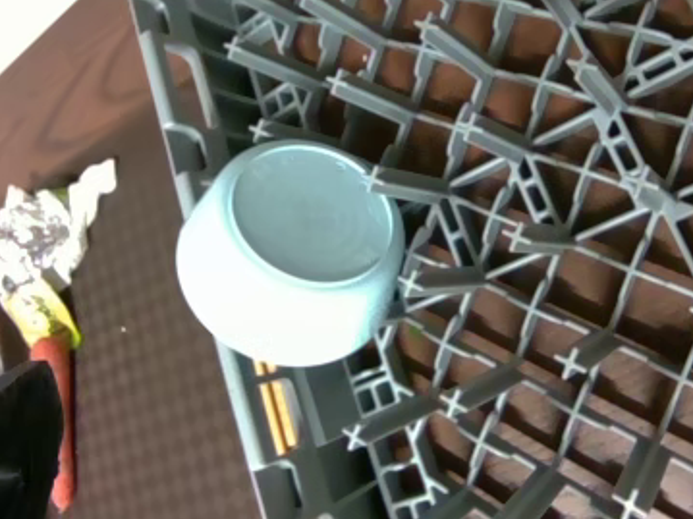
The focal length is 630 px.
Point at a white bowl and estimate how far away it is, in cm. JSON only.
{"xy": [288, 255], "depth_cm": 28.4}
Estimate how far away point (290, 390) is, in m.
0.334
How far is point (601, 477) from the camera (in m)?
0.309
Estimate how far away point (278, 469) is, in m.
0.309
